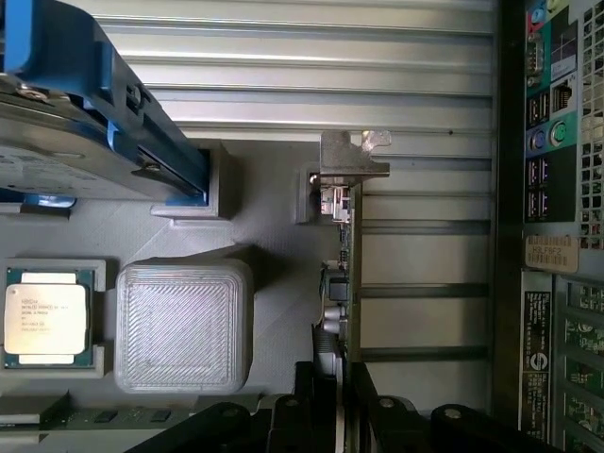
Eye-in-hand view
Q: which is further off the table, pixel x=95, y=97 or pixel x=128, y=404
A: pixel x=95, y=97
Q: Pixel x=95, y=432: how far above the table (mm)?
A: 28
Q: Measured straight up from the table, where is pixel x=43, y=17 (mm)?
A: 164
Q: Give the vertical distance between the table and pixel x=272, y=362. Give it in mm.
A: 0
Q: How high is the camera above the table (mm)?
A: 224
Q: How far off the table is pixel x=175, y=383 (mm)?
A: 144
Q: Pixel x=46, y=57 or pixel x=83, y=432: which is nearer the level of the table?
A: pixel x=83, y=432
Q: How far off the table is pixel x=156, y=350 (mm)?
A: 144
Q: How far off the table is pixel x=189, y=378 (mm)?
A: 144
